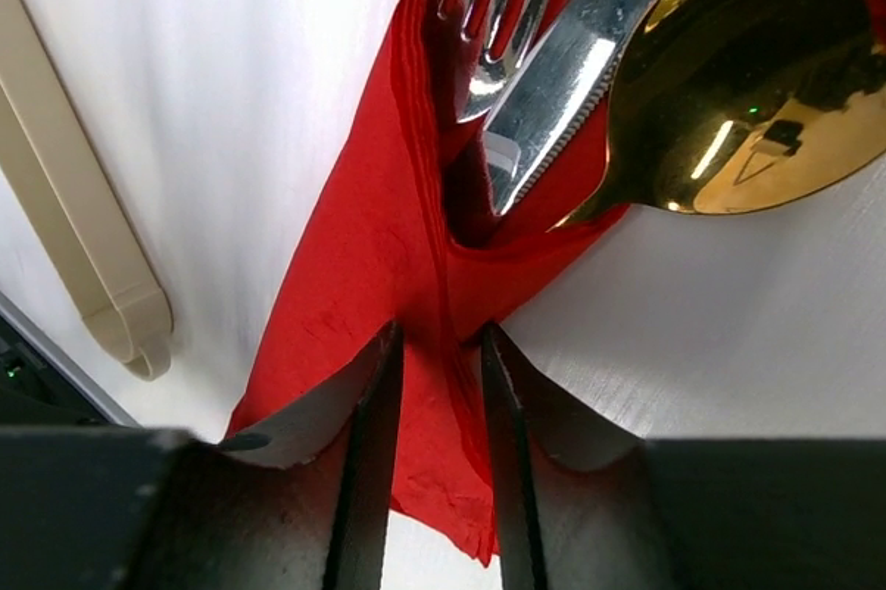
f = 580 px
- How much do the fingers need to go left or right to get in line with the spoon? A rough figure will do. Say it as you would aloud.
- right: five centimetres
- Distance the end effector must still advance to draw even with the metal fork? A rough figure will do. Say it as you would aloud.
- two centimetres
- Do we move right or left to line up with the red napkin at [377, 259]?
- left
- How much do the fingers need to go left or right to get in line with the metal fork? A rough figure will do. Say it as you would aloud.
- right: one centimetre
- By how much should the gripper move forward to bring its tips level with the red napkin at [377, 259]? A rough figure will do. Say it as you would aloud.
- one centimetre
